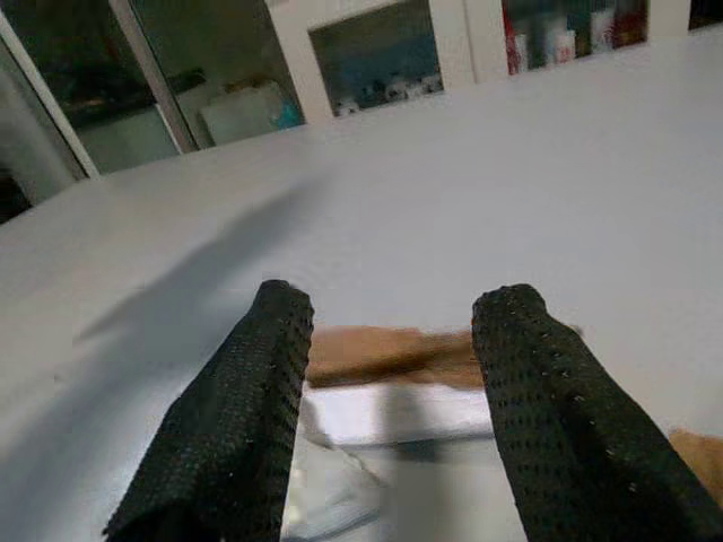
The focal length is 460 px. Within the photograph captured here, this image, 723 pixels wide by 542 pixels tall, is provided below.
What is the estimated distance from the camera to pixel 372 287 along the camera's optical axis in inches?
8.38

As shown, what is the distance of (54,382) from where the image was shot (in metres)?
0.230

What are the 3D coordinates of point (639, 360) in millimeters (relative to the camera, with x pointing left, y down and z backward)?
(-83, 29, -133)

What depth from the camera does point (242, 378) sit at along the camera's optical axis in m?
0.067

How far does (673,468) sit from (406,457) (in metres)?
0.089

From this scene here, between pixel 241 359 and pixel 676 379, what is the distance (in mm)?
120

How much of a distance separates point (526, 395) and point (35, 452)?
207 millimetres

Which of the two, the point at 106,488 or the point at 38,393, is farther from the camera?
the point at 38,393

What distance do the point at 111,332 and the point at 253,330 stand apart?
21.8cm

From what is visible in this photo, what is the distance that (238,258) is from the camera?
29.2 cm

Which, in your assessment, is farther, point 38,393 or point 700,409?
point 38,393

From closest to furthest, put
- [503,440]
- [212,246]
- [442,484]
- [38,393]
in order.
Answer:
1. [503,440]
2. [442,484]
3. [38,393]
4. [212,246]

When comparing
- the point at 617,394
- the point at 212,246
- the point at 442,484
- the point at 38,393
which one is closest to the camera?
the point at 617,394

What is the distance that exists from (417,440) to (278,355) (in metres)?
0.083

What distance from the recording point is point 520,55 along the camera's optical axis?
2.801 ft

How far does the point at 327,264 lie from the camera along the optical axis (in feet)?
0.813

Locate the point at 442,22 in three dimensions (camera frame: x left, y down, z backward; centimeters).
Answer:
(-15.1, -44.0, -82.2)

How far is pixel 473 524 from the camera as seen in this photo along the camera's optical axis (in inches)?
4.44

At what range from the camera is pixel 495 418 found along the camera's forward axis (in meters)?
0.095

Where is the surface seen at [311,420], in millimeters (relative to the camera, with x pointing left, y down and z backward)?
(16, 53, -154)

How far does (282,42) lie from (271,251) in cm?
74.3

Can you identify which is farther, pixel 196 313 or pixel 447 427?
pixel 196 313

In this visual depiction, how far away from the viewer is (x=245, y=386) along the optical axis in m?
0.066
